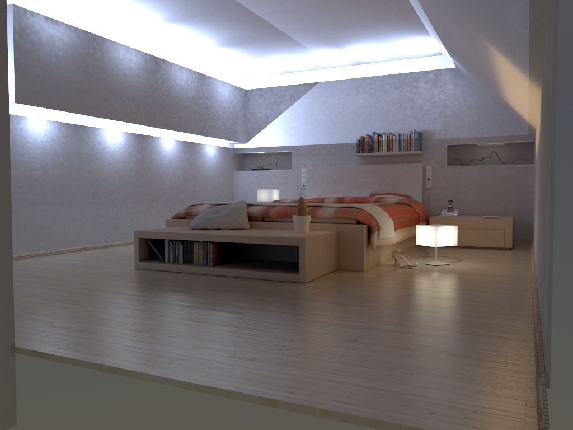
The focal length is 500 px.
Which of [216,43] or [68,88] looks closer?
[68,88]

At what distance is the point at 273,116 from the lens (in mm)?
7489

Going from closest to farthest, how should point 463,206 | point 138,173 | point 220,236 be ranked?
point 220,236
point 138,173
point 463,206

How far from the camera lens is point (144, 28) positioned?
535 cm

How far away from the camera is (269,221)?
4270mm

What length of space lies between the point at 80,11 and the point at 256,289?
350 cm

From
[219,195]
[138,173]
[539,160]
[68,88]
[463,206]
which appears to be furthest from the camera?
[219,195]

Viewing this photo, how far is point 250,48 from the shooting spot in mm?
6096

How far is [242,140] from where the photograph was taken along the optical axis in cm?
759

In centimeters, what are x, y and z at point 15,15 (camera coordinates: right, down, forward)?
(-231, -169, 423)

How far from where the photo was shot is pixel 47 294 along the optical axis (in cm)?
297

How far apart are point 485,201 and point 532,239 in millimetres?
785

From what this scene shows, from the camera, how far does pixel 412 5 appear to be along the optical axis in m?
4.70

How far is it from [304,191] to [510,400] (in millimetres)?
5949

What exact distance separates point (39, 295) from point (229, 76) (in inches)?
197

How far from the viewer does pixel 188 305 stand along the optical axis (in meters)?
2.68

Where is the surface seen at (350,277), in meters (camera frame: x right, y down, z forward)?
(0.46, 0.45, 3.57)

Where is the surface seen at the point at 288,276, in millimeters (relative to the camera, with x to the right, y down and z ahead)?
(13, 418, 3384)

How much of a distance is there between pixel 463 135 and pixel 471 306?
13.7ft

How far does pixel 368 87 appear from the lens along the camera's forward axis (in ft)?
22.4

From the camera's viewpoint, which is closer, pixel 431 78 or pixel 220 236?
pixel 220 236

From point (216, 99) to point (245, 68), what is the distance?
634 mm
